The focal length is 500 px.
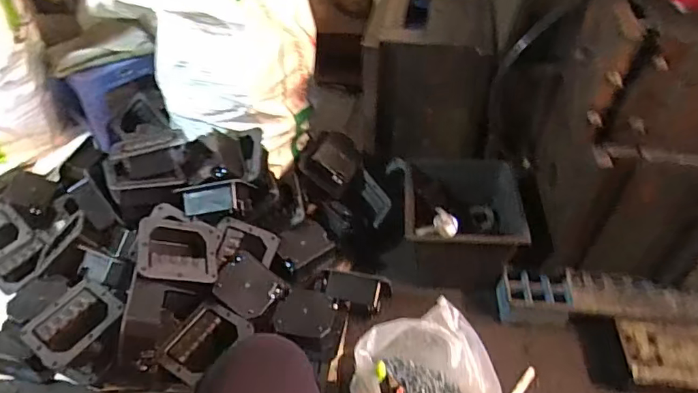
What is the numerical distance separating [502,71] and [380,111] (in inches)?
11.54

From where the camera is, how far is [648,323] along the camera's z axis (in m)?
1.001

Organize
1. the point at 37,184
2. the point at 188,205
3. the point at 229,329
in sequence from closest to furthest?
the point at 229,329 → the point at 188,205 → the point at 37,184

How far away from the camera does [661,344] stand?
0.982 m

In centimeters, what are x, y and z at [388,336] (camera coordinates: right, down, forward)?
(4.9, 17.4, 62.6)

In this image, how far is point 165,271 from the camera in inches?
37.06

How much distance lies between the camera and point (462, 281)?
1.151 metres

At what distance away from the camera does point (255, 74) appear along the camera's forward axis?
3.626 feet

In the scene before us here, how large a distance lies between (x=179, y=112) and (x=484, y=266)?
78.9 centimetres

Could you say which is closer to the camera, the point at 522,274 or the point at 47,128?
the point at 522,274

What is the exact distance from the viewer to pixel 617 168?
0.828 m

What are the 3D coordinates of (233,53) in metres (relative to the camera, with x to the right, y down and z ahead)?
(-0.253, -0.313, 1.096)

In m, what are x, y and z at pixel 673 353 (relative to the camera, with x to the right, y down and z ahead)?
(0.629, 0.304, 0.971)

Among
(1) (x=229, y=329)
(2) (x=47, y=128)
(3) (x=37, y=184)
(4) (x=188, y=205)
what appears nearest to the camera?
(1) (x=229, y=329)

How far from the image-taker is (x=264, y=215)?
3.670ft

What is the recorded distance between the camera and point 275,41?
3.599 ft

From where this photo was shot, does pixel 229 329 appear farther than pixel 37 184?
No

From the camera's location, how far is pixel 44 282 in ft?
3.391

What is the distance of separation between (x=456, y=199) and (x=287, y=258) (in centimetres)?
41.0

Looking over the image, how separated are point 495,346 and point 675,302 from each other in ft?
1.269

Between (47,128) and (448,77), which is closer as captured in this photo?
(448,77)

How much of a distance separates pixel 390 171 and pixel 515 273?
1.310ft

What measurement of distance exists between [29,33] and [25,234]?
0.604 metres
